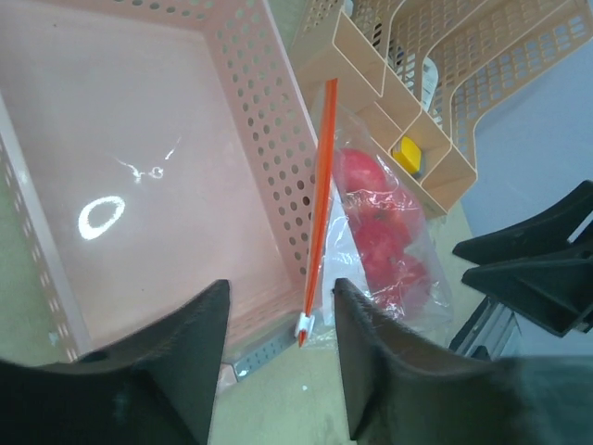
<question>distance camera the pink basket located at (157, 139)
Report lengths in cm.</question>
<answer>29.4 cm.</answer>
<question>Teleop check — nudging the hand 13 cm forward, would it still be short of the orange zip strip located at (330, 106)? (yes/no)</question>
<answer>Yes.</answer>
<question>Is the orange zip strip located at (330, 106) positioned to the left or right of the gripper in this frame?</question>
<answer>Right.</answer>
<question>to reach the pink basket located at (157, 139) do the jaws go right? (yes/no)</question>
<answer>No.</answer>
